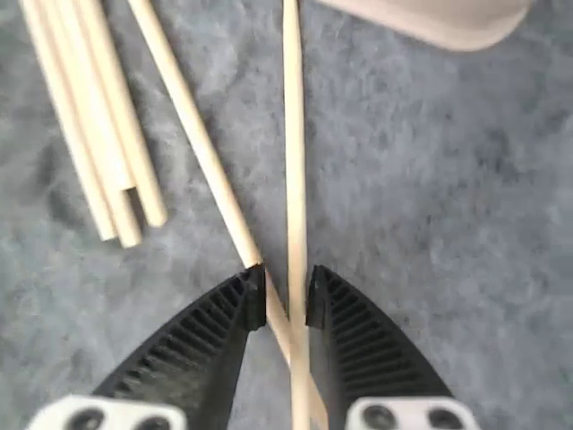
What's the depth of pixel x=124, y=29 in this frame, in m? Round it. Approximately 0.13 meters.
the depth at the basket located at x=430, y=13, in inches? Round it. Approximately 5 inches.
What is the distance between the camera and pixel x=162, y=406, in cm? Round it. Approximately 8 centimeters.
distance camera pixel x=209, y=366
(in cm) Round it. Approximately 9 centimeters.
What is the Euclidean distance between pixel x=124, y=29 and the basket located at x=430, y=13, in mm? Approximately 99 millimeters.
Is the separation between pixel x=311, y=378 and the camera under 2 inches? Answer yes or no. No.
